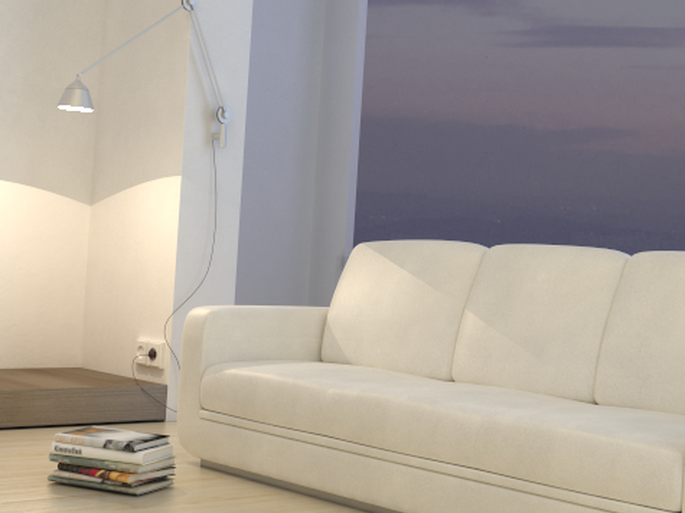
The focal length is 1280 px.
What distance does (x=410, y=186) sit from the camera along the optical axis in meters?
11.9

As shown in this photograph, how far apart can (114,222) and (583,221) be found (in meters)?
6.61

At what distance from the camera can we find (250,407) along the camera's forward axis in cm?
431

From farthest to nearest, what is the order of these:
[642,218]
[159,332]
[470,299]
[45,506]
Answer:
[642,218], [159,332], [470,299], [45,506]

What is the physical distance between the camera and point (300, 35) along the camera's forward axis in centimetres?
861

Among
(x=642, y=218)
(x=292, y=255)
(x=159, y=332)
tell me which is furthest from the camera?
(x=642, y=218)

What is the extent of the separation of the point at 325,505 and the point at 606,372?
0.96 metres

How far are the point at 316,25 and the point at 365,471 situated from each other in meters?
5.27

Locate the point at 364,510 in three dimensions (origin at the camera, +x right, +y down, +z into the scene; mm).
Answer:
(64, 783, 3970)

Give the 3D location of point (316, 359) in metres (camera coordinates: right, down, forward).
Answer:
(-0.10, 0.39, 4.92)

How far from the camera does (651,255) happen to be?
4.06 meters

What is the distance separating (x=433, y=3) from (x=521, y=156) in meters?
1.63

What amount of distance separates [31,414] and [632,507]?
8.93 feet

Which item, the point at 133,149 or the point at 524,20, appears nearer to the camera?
the point at 133,149

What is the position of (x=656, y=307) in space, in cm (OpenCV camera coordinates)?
(95, 15, 394)

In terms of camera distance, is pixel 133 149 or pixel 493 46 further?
pixel 493 46

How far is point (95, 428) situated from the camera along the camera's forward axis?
4.19 m

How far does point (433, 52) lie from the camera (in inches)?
467

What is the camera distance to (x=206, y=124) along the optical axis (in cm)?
569

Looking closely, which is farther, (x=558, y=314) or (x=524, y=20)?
(x=524, y=20)

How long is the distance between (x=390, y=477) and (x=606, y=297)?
35.7 inches

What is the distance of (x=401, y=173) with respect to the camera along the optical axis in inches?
468

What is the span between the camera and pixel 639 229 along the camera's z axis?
11.7m
